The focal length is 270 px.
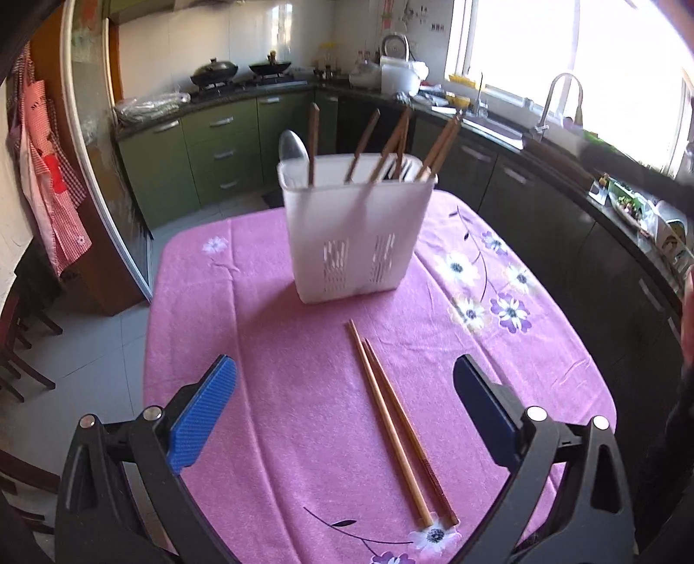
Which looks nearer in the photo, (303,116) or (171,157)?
(171,157)

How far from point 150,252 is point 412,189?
1.741 meters

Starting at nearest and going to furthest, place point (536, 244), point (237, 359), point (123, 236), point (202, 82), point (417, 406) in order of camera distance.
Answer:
point (417, 406) < point (237, 359) < point (536, 244) < point (123, 236) < point (202, 82)

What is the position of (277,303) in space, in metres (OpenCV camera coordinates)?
(-0.082, 0.023, 0.321)

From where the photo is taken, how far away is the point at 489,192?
0.830 metres

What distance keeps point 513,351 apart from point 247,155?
1.760 metres

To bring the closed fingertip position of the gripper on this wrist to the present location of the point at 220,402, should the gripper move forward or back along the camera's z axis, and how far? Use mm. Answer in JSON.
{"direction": "back", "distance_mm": 36}

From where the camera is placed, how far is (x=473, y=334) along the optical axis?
304 mm

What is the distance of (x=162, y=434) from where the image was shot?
0.197 ft

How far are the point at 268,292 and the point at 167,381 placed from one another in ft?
0.559

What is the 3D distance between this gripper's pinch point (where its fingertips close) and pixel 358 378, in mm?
148

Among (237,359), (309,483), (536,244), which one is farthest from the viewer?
(536,244)

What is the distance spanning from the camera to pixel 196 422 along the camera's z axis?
74mm

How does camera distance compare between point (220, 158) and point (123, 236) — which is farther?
point (220, 158)

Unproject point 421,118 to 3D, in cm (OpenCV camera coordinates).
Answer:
(32.2, -69.2, 92.5)

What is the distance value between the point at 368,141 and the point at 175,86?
1430mm

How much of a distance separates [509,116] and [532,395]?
1.434 m

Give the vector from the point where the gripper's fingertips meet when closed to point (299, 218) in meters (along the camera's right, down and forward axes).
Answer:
(-0.039, -0.092, 0.093)

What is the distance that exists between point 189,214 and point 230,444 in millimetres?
1769

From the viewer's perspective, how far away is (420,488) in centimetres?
18.7

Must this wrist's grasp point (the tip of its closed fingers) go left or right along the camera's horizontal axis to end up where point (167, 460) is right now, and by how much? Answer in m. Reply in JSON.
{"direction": "left", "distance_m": 0.047}

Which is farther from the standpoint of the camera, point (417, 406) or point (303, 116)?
point (303, 116)

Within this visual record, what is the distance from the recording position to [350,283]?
31.2 centimetres

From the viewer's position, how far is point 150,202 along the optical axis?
1312 millimetres

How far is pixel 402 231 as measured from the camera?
0.875 feet

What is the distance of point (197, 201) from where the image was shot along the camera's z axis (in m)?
1.528

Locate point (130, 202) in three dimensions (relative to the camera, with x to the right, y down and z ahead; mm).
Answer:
(-1276, -490, 1156)
